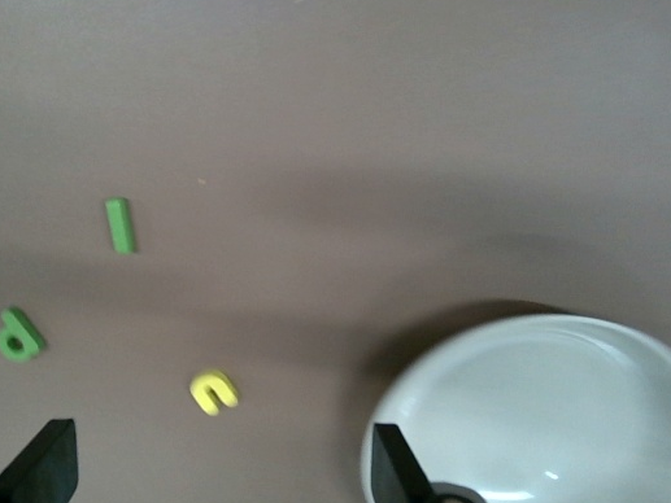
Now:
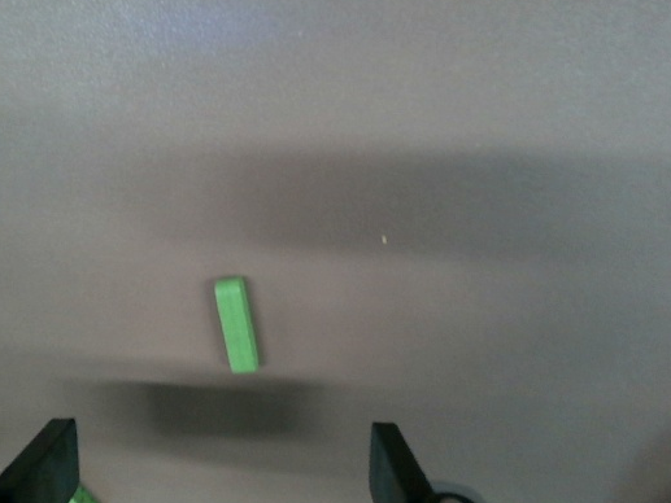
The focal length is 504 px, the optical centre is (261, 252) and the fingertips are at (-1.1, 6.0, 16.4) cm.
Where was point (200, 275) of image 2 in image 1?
[97, 195]
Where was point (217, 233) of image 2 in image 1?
[108, 172]
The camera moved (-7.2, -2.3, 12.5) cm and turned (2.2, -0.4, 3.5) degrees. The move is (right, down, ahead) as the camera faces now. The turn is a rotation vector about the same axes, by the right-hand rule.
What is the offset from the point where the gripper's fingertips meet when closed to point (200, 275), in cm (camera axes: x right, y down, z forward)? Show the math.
Same point in image 1: (97, 195)
Lens distortion: small
Corrected for the turn = (97, 195) rotated by (-2.2, 0.4, -3.5) degrees = (99, 225)
Shift in x = 99 - 200 = -101 px
Pixels from centre = 99 - 261 = -162 px
Depth = (focal length * move right - pixels from centre * move ahead) / shift = (504 * (-7.2) - (-162) * 12.5) / (-101) = (-3628.8 - (-2025)) / (-101) = -1603.8 / (-101) = 15.9 cm
Right of the camera = (x - centre x) * depth / focal length = (200 - 261) * 15.9 / 504 = -1.9 cm
Down from the camera = (y - centre y) * depth / focal length = (275 - 252) * 15.9 / 504 = 0.7 cm
From the fingertips = (right, down, depth) - fingertips = (-1.9, 0.7, 15.9) - (-1.1, 6.0, 16.4) = (-0.8, -5.3, -0.5) cm
If I closed now, would that point be between the fingertips? no
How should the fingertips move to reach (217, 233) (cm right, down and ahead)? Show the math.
Same point in image 1: (108, 172)
Lens distortion: small
Corrected for the turn = (108, 172) rotated by (-2.2, 0.4, -3.5) degrees = (109, 201)
Shift in x = 109 - 217 = -108 px
Pixels from centre = 109 - 261 = -152 px
Depth = (focal length * move right - pixels from centre * move ahead) / shift = (504 * (-7.2) - (-152) * 12.5) / (-108) = (-3628.8 - (-1900)) / (-108) = -1728.8 / (-108) = 16.0 cm
Right of the camera = (x - centre x) * depth / focal length = (217 - 261) * 16.0 / 504 = -1.4 cm
Down from the camera = (y - centre y) * depth / focal length = (233 - 252) * 16.0 / 504 = -0.6 cm
From the fingertips = (right, down, depth) - fingertips = (-1.4, -0.6, 16.0) - (-1.1, 6.0, 16.4) = (-0.3, -6.6, -0.4) cm
If I closed now, would that point be between the fingertips? no
